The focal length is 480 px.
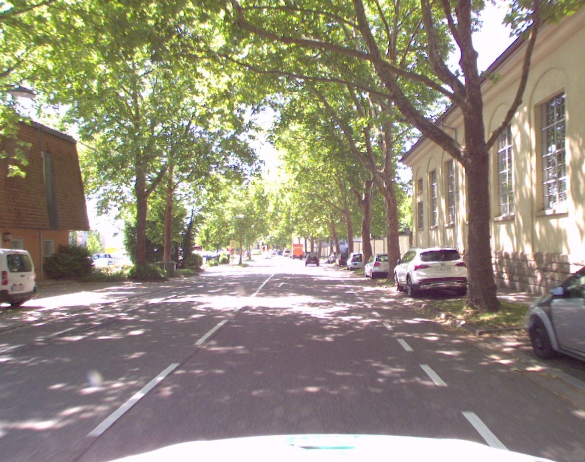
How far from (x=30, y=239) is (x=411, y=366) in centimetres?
2394

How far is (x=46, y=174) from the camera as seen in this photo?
1040 inches

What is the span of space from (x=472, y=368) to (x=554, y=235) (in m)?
9.28

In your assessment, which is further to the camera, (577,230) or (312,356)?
(577,230)

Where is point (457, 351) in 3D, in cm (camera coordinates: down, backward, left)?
(183, -715, -253)

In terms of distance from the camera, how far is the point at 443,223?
83.5 feet

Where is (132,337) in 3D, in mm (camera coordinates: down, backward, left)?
(1969, -9022, 2929)

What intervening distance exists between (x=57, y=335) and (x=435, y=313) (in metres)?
8.41

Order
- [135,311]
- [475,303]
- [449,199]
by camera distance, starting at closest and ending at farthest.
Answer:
[475,303] → [135,311] → [449,199]

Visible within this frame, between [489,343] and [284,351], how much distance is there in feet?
11.3

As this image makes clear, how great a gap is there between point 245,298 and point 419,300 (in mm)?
5674

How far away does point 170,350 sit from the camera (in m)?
7.70

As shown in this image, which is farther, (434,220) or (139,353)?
(434,220)

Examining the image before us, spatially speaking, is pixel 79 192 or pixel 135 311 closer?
pixel 135 311

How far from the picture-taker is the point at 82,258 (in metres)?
27.9

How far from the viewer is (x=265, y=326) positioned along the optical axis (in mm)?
9818

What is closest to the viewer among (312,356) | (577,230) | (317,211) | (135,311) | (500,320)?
(312,356)

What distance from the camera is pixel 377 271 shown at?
26525 mm

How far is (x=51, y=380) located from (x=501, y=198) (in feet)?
54.3

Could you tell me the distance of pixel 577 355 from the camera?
5.69m

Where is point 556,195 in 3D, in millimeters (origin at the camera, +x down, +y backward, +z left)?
(-1142, -15588, -8779)

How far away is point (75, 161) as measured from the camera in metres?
29.2

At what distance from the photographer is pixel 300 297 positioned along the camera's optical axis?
53.4 ft
